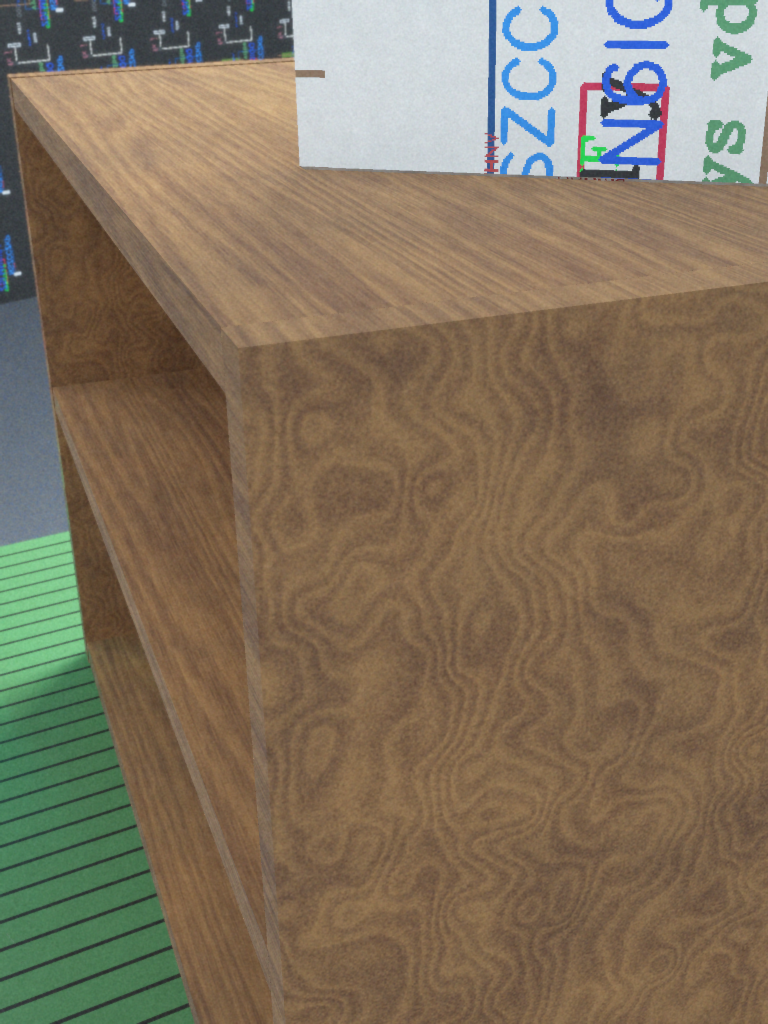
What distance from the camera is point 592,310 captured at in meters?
0.22

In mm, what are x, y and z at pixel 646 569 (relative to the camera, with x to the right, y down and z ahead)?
(50, 11, 247)

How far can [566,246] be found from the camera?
259mm

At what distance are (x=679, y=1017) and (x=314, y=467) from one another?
17.2cm

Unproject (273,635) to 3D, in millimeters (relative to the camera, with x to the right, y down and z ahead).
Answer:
(-19, 21, 225)

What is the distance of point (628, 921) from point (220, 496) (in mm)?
246

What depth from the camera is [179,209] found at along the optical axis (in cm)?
29.8

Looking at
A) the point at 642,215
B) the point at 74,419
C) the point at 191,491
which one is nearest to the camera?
the point at 642,215

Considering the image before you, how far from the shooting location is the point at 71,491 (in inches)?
24.26

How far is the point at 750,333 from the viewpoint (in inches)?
9.19

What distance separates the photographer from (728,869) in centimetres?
28.8

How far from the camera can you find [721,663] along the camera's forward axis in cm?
26.3

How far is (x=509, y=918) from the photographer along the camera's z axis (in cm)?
27.1

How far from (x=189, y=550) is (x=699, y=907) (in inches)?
8.50

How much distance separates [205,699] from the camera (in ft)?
1.17

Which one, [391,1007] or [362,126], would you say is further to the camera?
[362,126]

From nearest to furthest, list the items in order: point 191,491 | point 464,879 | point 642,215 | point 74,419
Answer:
point 464,879 → point 642,215 → point 191,491 → point 74,419

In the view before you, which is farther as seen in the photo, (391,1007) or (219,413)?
(219,413)

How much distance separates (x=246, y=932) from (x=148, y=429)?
0.21 metres

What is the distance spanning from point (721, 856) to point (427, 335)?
0.472 ft

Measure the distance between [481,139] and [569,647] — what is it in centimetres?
13.9

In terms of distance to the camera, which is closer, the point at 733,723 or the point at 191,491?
the point at 733,723

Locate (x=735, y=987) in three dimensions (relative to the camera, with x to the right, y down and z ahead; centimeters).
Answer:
(8.2, 11.1, 30.5)
